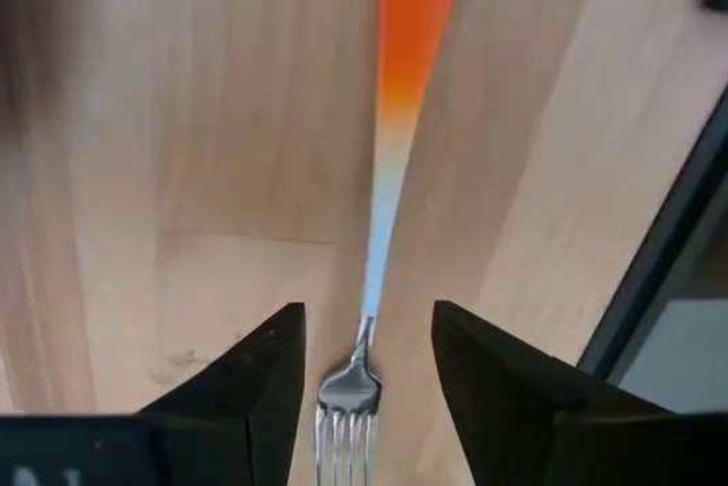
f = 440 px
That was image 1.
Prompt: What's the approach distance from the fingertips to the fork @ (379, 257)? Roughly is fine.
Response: about 0.03 meters

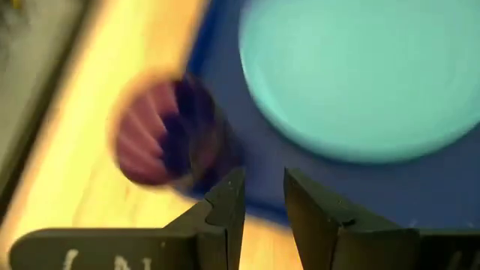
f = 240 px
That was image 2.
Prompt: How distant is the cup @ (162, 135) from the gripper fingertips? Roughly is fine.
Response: about 0.10 meters

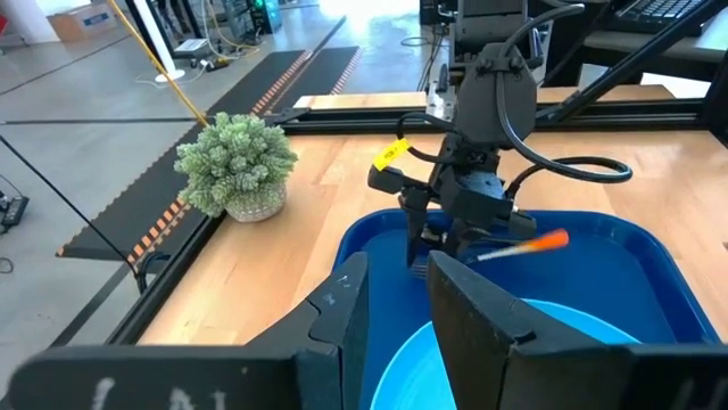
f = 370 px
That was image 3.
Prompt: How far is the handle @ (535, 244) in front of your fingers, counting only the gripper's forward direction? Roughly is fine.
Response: about 0.28 meters

